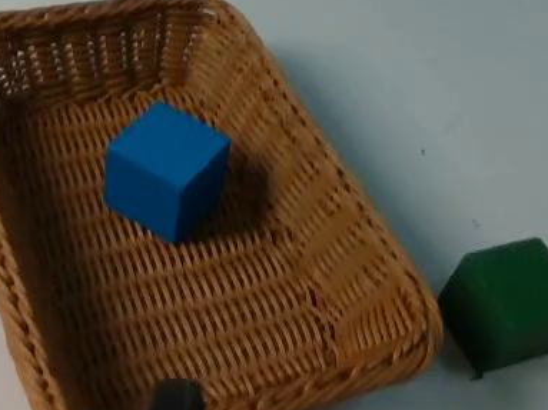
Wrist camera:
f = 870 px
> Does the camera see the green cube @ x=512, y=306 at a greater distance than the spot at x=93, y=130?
No.
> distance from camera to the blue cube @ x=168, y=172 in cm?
46.9 cm.
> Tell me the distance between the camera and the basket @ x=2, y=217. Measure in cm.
43.7 cm.
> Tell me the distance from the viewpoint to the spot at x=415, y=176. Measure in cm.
58.9 cm.
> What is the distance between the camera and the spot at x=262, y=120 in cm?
53.3 cm.
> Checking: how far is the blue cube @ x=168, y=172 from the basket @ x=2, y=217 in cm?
9.0 cm.
